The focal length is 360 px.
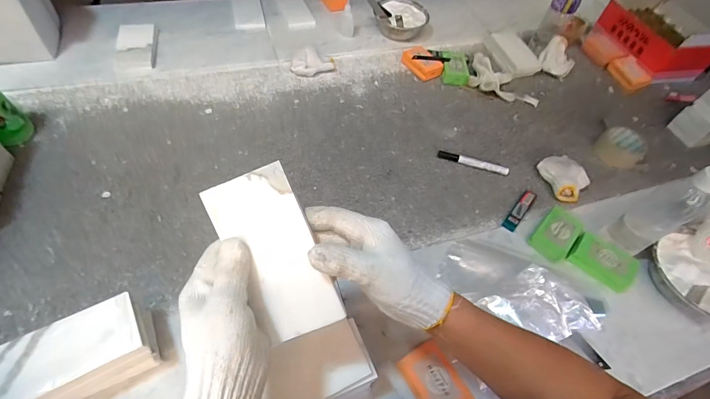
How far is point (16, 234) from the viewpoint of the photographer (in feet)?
1.86

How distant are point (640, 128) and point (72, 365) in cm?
118.0

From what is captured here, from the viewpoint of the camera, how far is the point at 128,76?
2.587 ft

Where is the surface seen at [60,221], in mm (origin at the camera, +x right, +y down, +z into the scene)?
(-484, 37, 587)

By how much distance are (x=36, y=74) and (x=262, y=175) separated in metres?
0.82

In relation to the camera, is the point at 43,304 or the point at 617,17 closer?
the point at 43,304

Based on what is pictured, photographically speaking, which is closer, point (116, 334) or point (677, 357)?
point (116, 334)

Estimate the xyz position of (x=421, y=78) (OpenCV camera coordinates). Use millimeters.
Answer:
(165, -302, 891)

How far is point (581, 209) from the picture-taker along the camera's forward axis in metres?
0.69

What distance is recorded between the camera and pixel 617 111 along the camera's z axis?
33.99 inches

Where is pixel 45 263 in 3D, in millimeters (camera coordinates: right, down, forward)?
(-472, 98, 545)

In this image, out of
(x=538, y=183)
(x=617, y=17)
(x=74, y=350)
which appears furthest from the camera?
(x=617, y=17)

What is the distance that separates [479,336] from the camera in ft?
1.03

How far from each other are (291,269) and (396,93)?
0.66 metres

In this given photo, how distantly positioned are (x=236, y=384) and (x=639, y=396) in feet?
1.15

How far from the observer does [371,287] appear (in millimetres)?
302

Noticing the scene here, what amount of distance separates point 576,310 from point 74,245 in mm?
798

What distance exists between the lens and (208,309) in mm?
272

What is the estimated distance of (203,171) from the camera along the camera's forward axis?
682 mm

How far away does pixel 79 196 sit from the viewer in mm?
616

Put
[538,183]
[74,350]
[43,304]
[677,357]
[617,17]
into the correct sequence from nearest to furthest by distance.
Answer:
[74,350] → [43,304] → [677,357] → [538,183] → [617,17]

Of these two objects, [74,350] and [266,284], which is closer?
[266,284]

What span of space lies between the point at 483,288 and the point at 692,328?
375mm
